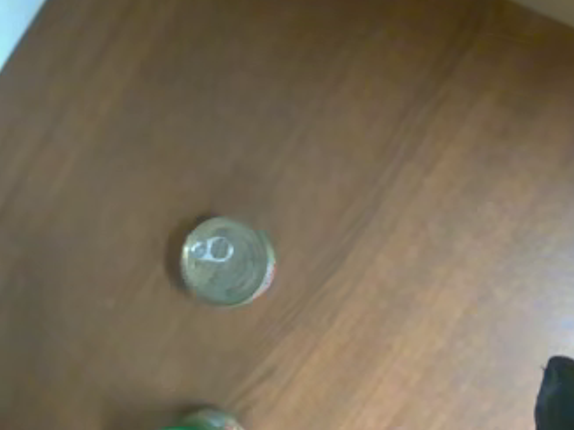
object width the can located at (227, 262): 79mm
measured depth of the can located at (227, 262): 477mm
